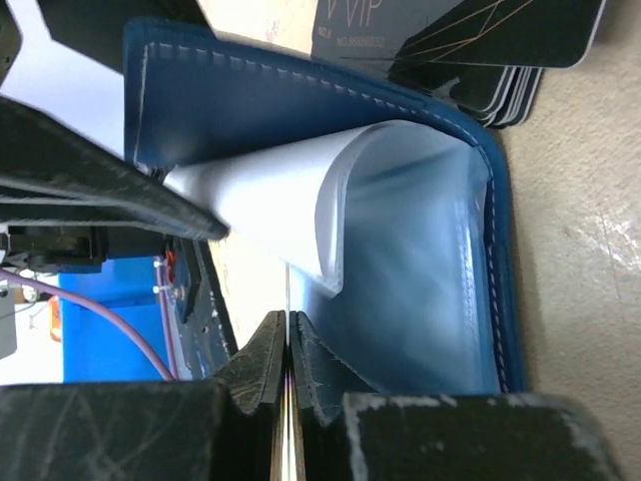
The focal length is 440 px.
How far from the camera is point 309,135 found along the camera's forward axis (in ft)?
0.33

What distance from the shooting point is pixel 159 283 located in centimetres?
50.2

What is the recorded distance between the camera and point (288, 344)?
0.11 meters

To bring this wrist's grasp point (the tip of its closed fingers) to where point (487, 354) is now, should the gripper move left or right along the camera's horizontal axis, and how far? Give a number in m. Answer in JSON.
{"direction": "right", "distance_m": 0.048}

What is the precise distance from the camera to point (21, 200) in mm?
110

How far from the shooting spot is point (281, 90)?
88 mm

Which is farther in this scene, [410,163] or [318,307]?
[318,307]

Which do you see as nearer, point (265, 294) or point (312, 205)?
point (312, 205)

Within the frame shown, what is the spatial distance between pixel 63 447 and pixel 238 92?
7.4cm

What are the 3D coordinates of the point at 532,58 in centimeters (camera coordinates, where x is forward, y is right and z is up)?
(8.1, 3.8, 3.3)

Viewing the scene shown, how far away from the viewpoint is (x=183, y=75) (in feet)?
0.28

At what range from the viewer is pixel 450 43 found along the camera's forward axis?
0.10m

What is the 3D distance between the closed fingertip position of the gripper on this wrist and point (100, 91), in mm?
586

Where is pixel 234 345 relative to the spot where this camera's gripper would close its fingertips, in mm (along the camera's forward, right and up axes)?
(153, -49, -45)

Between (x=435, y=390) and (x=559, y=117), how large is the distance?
6.7 centimetres

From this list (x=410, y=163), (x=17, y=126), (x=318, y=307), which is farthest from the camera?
(x=318, y=307)

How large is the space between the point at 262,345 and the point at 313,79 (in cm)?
6.1

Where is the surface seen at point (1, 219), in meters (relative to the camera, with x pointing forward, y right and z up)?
(0.125, -0.097, 0.006)

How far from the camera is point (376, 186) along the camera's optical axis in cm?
11.2

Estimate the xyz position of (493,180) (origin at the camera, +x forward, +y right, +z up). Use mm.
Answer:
(98, 38, 13)

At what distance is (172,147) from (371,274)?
62mm

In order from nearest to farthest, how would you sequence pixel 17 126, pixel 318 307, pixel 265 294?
pixel 17 126
pixel 318 307
pixel 265 294

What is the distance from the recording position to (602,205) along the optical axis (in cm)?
8.3

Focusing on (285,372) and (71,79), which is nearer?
(285,372)

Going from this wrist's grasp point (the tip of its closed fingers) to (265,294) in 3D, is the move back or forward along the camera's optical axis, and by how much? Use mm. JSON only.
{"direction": "forward", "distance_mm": 92}

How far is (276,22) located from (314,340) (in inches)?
6.30

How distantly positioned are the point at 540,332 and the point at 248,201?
0.07 meters
